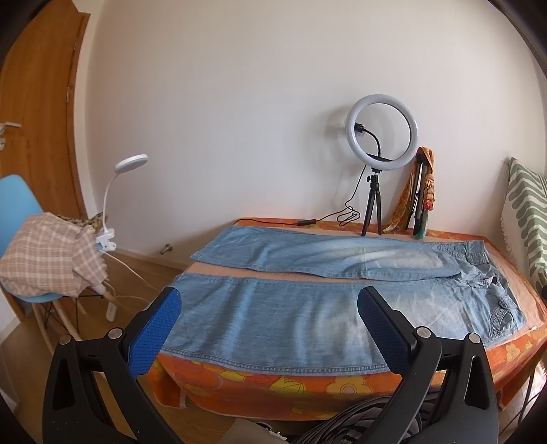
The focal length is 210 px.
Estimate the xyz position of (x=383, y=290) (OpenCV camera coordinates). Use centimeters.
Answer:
(25.6, 14.6, 41.4)

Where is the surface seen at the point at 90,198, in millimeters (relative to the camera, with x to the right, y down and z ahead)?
(-1356, -211, 1141)

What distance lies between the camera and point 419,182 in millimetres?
623

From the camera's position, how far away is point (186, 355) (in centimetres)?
29.1

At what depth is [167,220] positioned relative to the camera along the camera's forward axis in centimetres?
106.1

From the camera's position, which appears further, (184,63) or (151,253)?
(151,253)

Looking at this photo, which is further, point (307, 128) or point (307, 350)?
point (307, 128)

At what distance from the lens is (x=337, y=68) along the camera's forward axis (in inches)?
23.13

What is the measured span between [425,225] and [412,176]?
0.19 metres

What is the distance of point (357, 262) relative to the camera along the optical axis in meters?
0.54

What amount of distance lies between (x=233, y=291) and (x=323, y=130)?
0.64 metres

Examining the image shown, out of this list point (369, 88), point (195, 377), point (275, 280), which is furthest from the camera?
point (369, 88)

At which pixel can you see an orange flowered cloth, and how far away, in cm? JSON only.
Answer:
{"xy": [307, 385], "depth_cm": 24.7}

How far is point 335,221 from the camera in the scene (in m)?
0.80

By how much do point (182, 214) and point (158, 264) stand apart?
0.43 metres

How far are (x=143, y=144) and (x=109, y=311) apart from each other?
879 mm

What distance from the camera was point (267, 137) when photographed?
77.1cm

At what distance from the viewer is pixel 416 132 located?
519 mm
